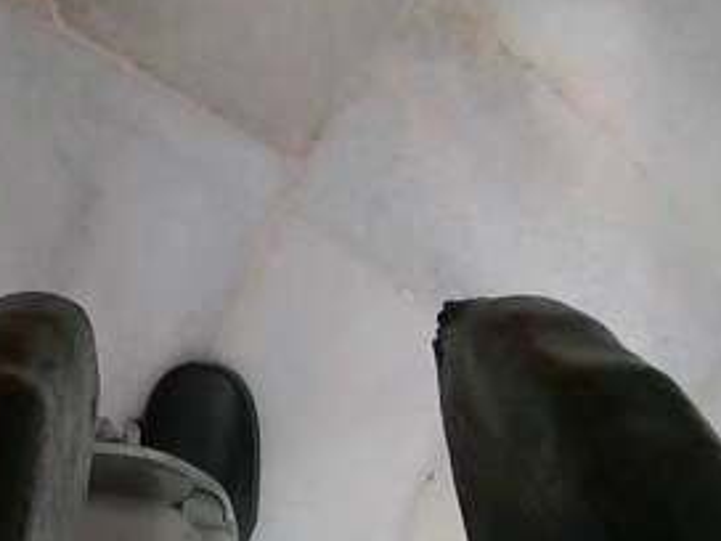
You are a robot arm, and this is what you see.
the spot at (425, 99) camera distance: 25.3 inches
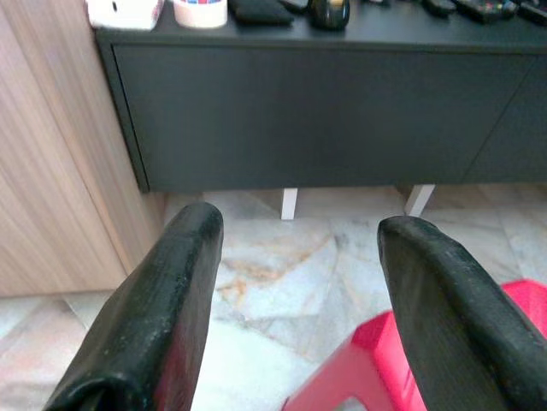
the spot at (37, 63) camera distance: 16.2 inches
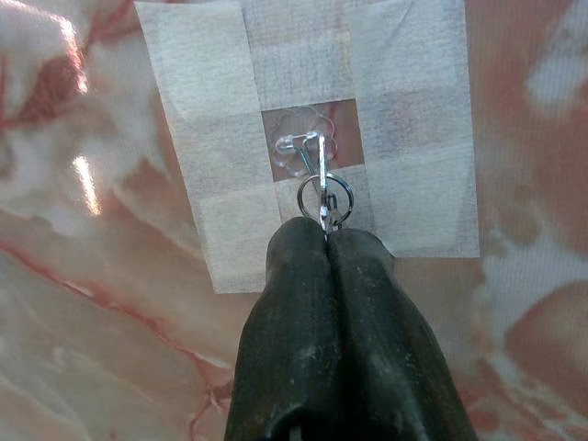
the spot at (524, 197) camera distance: 4.6 inches
